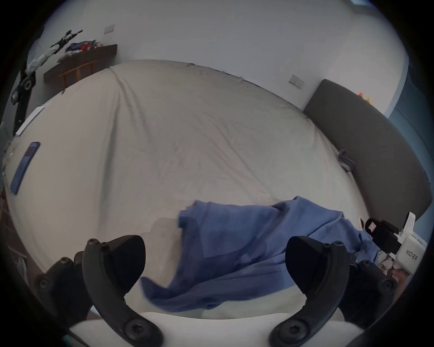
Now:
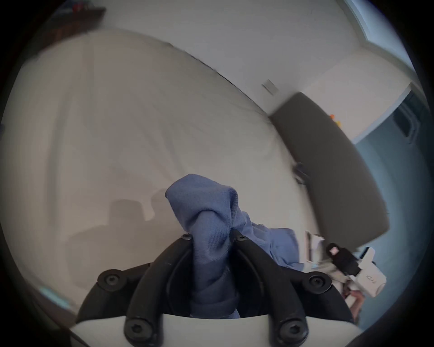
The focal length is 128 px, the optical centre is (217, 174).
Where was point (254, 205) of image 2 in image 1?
[312, 191]
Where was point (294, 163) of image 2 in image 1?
[337, 152]
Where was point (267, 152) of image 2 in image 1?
[311, 143]
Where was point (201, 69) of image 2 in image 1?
[228, 78]
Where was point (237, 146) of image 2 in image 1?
[284, 139]
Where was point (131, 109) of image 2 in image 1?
[182, 114]
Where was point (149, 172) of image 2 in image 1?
[214, 164]
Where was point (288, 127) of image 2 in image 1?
[324, 118]
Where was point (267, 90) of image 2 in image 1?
[294, 85]
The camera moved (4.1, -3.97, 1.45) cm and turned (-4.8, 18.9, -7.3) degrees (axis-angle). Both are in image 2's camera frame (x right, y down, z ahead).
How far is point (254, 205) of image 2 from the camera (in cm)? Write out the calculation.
In image 1: (312, 191)
Lens distortion: too large to triangulate
Depth ~ 32.9 cm
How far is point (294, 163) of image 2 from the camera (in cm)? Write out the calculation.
In image 1: (337, 152)
Lens distortion: too large to triangulate
Depth ~ 89.9 cm
